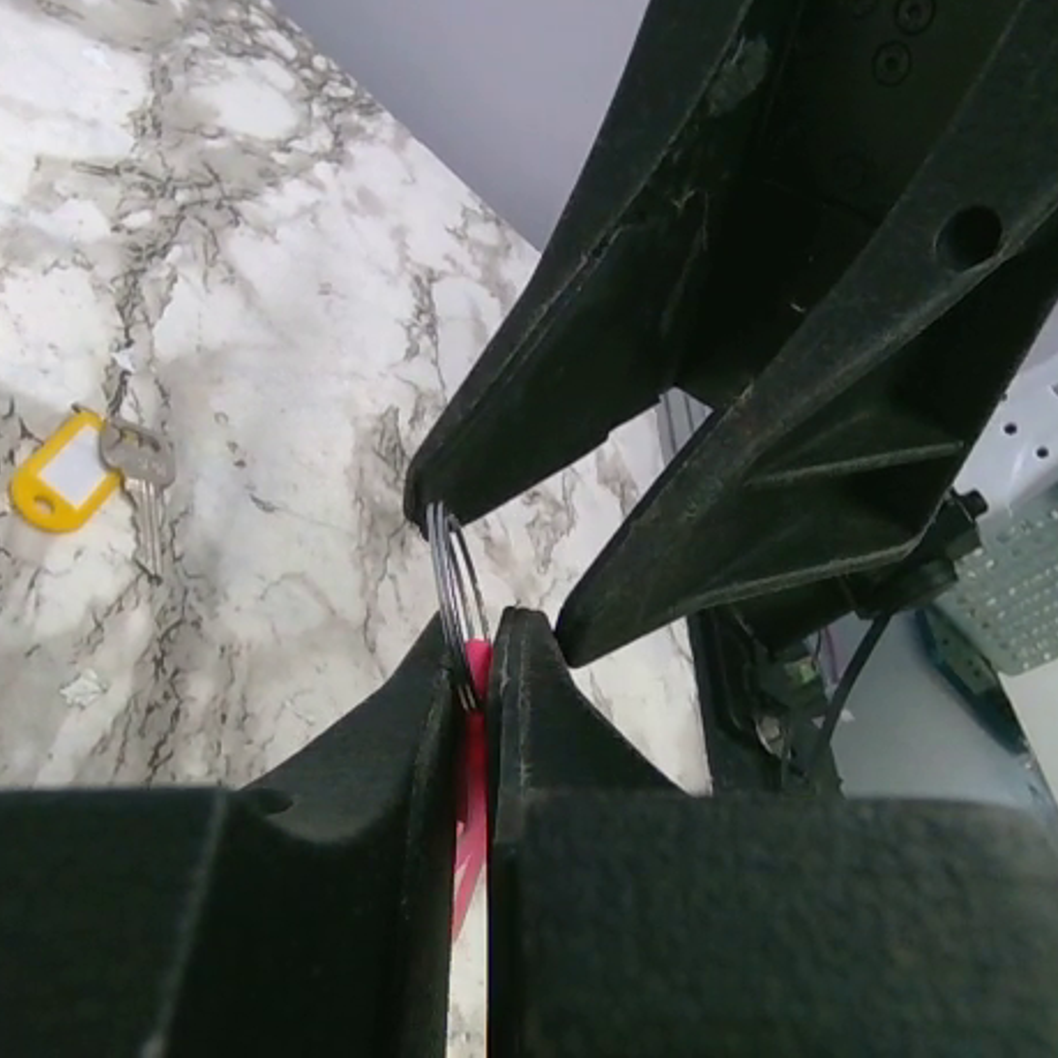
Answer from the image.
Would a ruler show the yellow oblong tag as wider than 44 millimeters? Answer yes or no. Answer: no
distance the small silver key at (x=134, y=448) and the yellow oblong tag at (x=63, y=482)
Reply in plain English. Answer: approx 29 millimeters
